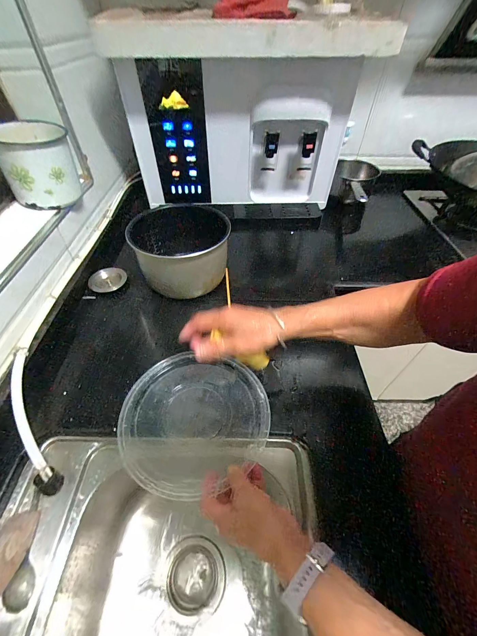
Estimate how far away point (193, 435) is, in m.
0.43
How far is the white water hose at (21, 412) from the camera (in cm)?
41.0
